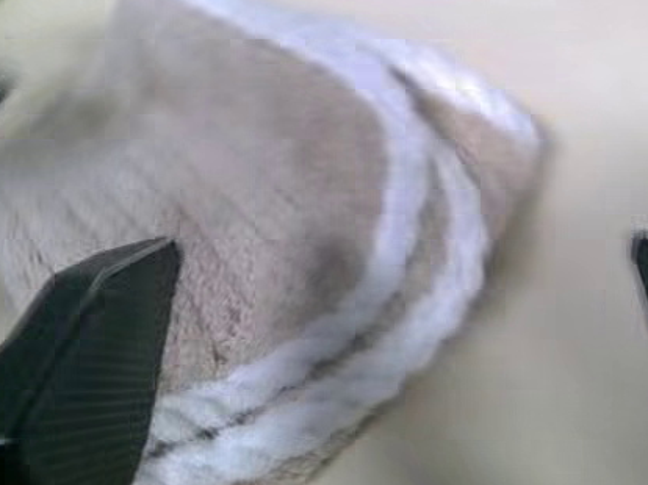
I'm trying to figure out if the spot at pixel <603, 185> or the spot at pixel <149, 355> is closer to the camera. Which?
The spot at pixel <149, 355>.
Depth to the spot at pixel <371, 296>, please. Don't use digits.
Thirteen centimetres.
what depth is the spot at pixel <526, 376> at
Don't use digits.
Twelve centimetres.
Estimate how far from the lens the spot at pixel <584, 141> is. Don't use digits.
Fourteen centimetres.
